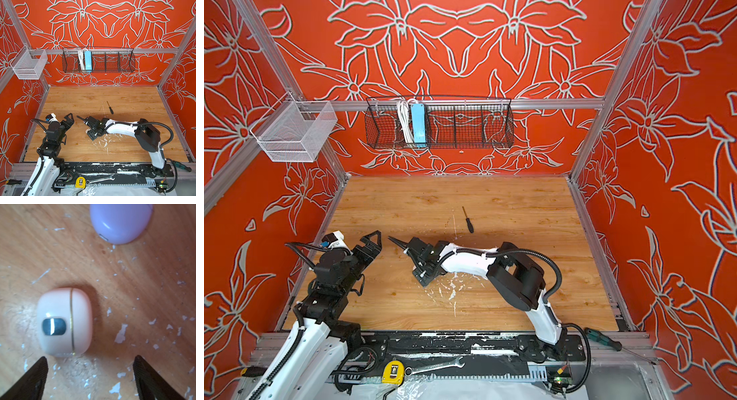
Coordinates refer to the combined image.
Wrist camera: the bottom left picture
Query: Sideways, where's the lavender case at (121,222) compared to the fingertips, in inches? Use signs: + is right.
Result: 1.0
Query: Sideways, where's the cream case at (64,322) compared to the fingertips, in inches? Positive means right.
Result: -0.8
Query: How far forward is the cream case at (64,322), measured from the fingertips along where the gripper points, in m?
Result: 0.006
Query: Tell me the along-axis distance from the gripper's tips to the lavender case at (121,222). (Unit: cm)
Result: 3.7
